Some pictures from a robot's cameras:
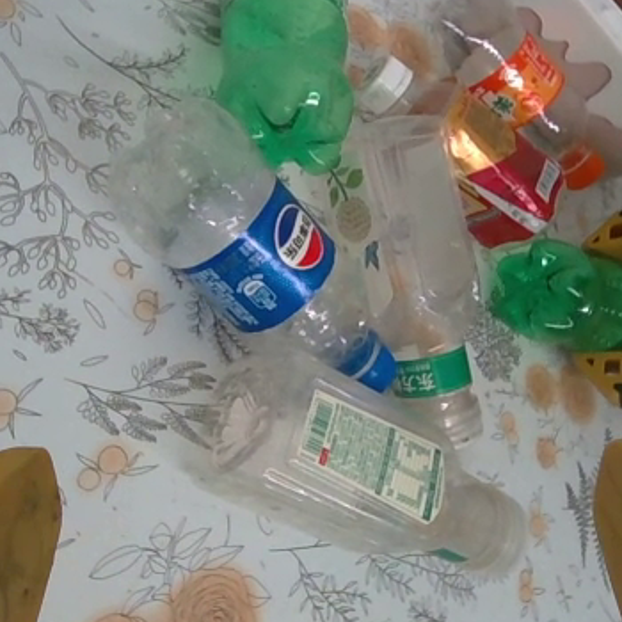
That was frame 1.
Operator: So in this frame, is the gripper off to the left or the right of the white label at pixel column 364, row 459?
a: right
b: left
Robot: b
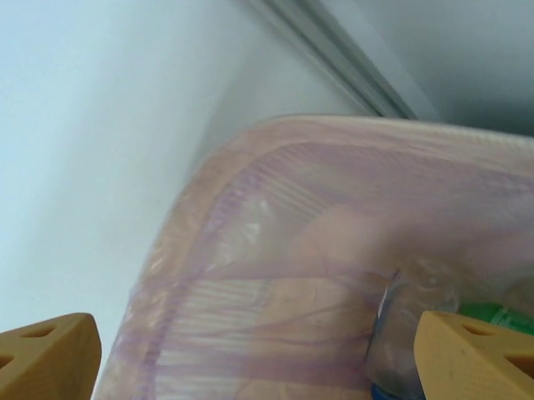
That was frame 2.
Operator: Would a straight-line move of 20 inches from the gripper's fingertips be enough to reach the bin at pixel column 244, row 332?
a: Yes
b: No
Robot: a
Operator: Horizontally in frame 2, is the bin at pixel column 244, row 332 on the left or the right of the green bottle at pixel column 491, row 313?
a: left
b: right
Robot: a
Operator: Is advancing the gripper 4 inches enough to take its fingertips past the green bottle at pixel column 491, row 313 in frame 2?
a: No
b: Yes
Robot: a
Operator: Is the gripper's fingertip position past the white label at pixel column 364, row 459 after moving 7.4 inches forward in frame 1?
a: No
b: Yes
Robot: b
